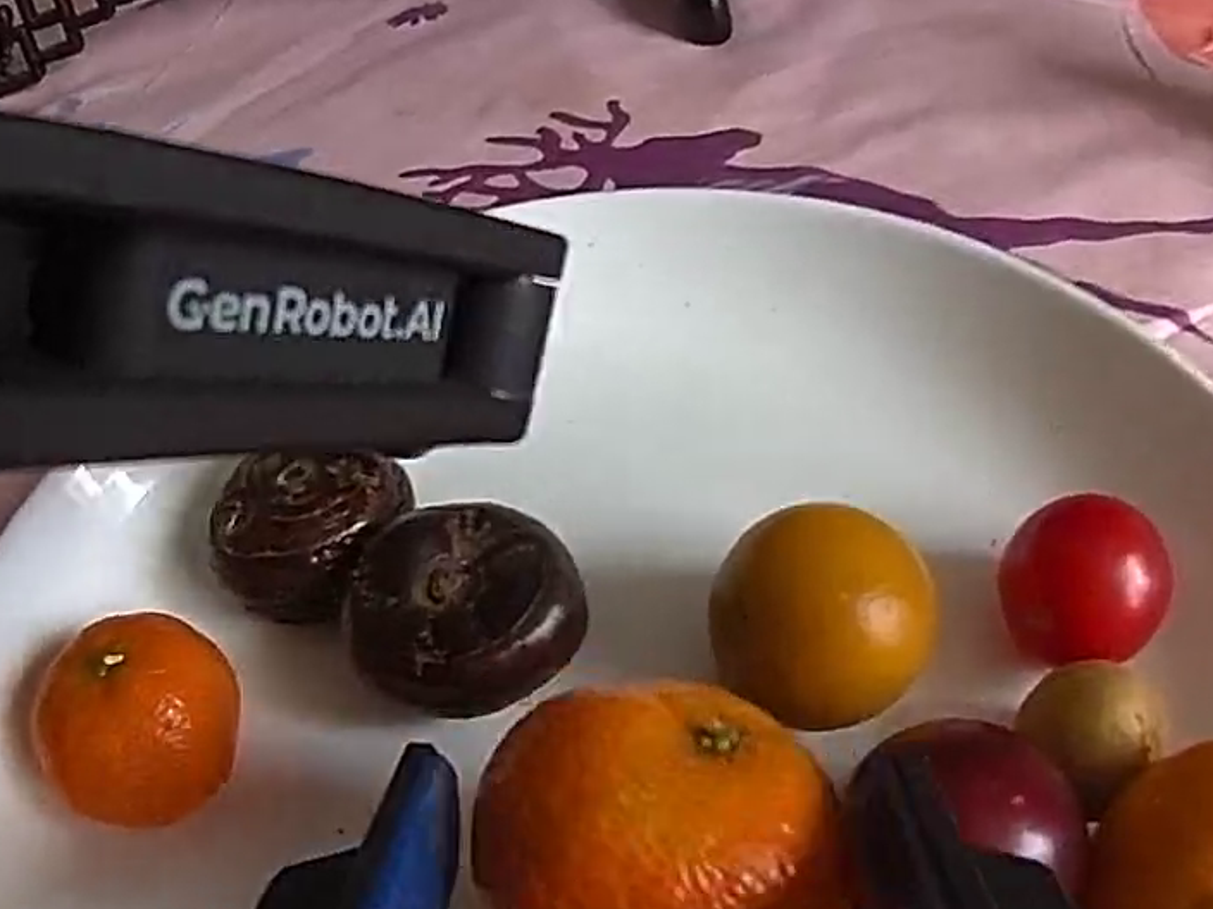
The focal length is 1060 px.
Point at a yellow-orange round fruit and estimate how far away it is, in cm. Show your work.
Pixel: (824, 615)
Opposite edges: (728, 554), (919, 677)
Apparent span = √((919 − 728)² + (677 − 554)²) = 227 px
Real span ≈ 3.6 cm
Distance = focal length × real span ÷ apparent span = 1060 × 3.6 ÷ 227 = 16.8 cm
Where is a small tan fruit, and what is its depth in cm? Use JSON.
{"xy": [1094, 727], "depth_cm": 14.9}
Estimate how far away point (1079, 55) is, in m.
0.344
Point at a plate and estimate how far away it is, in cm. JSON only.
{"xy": [858, 345], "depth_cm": 22.3}
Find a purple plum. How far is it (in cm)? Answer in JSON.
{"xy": [1005, 810], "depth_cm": 13.0}
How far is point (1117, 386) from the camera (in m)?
0.197
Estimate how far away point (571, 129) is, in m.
0.318
